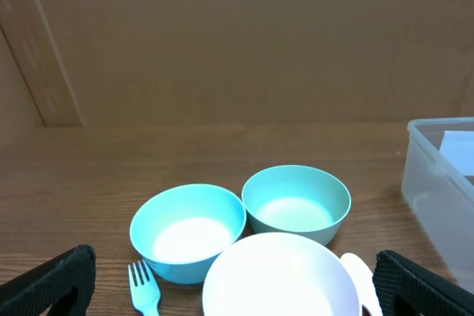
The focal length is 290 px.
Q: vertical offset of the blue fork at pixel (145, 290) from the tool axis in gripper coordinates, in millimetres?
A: Move the gripper 160 mm down.
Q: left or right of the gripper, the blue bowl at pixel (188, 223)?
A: Left, judging by the image.
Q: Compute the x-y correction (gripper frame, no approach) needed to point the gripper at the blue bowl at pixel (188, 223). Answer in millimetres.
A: It's 59 mm to the left and 152 mm down in the gripper's frame.
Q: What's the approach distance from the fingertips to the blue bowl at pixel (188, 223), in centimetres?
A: Approx. 20.7 cm.
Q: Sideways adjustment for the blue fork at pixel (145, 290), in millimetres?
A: 87 mm to the left, approximately.
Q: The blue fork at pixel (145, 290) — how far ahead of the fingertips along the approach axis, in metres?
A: 0.116 m from the fingertips.
